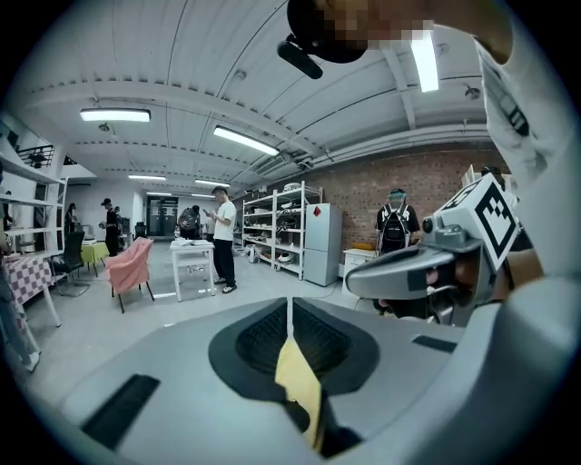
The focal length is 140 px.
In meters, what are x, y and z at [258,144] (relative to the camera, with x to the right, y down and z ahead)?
(-0.552, -1.606, 2.233)

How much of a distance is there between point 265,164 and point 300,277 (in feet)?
9.499

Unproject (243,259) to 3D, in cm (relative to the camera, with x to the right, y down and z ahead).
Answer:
(-135.8, 81.8, 401.4)

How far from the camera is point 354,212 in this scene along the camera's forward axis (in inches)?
98.98

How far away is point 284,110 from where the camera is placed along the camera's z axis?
5.930 ft

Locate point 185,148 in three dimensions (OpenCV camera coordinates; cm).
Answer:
(-244.9, -200.6, 251.2)

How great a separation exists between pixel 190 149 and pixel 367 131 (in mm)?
3842

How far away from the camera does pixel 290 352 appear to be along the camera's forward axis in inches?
13.47

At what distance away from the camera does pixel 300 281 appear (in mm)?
2476

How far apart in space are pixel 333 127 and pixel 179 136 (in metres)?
3.133

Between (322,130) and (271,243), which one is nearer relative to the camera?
(322,130)

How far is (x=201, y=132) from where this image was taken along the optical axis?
2092 mm

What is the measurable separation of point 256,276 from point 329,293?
1.504 meters

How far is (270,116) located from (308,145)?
103.5 centimetres

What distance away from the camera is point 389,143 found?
1748mm

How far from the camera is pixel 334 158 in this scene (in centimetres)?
254.6

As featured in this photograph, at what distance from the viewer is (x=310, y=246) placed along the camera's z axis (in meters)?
2.613

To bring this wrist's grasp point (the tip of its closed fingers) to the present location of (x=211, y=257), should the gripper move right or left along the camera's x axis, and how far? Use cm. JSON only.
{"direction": "left", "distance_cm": 114.2}

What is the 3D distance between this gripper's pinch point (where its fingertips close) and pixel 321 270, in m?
2.503

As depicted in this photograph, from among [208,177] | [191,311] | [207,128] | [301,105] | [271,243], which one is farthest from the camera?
[208,177]

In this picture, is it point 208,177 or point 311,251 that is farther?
point 208,177

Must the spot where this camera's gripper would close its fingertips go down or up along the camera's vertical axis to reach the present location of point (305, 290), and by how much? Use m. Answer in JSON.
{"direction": "down", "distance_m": 0.906}

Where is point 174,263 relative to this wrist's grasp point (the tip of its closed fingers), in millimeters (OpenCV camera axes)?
(-1516, 364, 1382)

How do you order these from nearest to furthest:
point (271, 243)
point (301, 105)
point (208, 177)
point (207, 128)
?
point (301, 105), point (207, 128), point (271, 243), point (208, 177)

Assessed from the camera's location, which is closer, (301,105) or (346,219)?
(301,105)

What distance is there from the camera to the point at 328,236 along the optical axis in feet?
7.671

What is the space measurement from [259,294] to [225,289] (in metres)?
0.566
